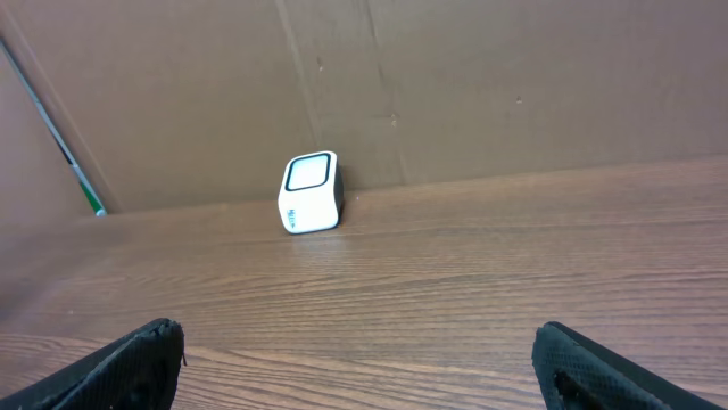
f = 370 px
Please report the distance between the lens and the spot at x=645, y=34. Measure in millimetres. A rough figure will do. Estimated at 465 mm.
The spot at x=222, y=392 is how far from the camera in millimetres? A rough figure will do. Around 333 mm.
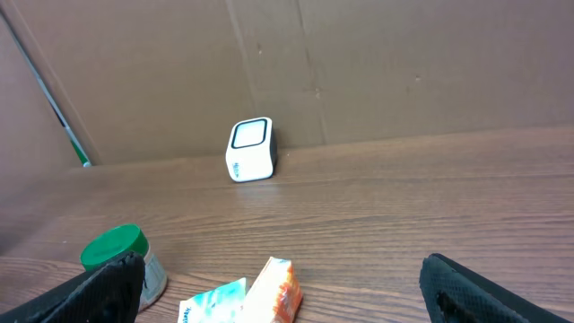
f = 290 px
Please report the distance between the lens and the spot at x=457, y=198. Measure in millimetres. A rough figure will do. Estimated at 392 mm.
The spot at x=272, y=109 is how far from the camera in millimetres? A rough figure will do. Around 669 mm.
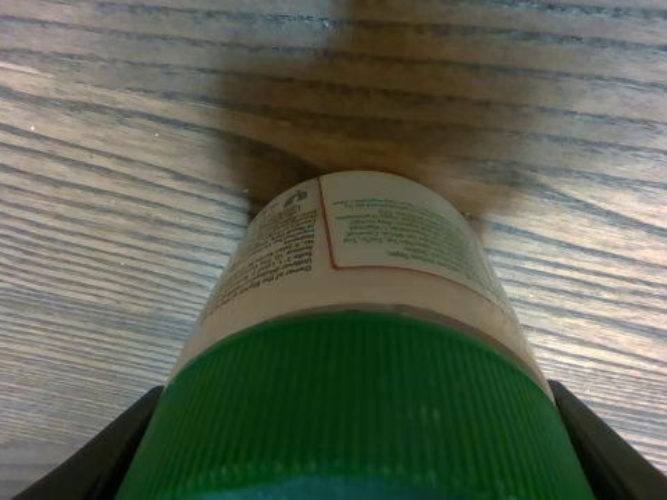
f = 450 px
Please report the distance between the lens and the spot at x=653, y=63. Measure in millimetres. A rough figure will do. Estimated at 93 mm.
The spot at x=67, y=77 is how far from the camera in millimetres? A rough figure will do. Around 109 mm.
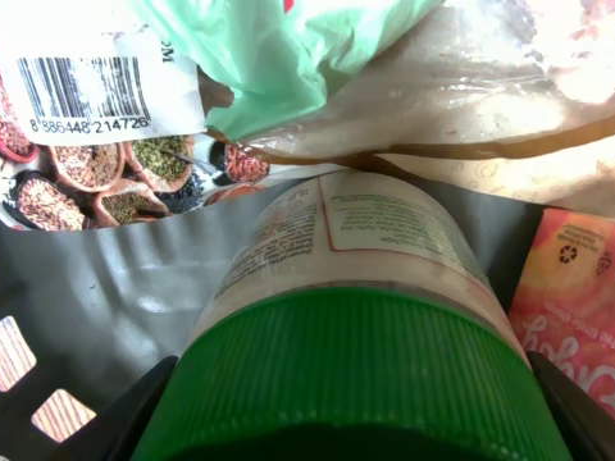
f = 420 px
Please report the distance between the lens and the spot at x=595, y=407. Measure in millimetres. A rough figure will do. Estimated at 63 mm.
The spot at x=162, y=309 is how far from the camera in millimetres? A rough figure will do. Around 145 mm.
